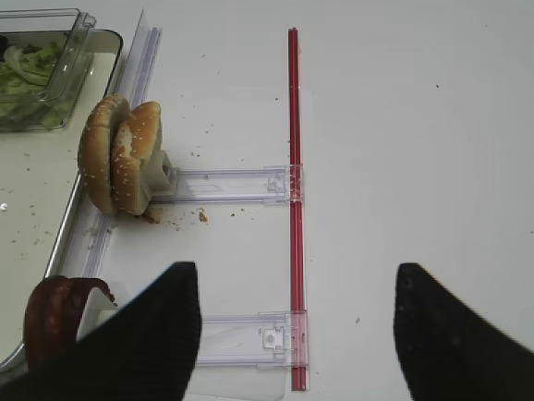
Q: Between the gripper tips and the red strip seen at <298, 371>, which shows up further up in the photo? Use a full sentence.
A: In the photo, the gripper tips appear further up.
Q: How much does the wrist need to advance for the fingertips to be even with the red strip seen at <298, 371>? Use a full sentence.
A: Measured along the approach axis, the fingertips are short of the red strip seen at <298, 371> by 0.142 m.
